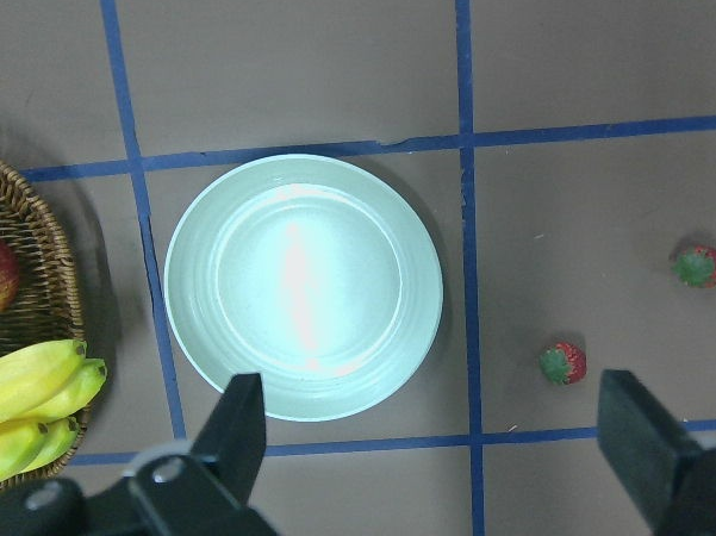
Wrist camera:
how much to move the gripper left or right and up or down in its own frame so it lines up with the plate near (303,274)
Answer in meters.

0.082 metres left / 0.033 metres down.

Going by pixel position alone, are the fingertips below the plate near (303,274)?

Yes.

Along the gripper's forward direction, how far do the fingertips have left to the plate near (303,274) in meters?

Approximately 0.251 metres.

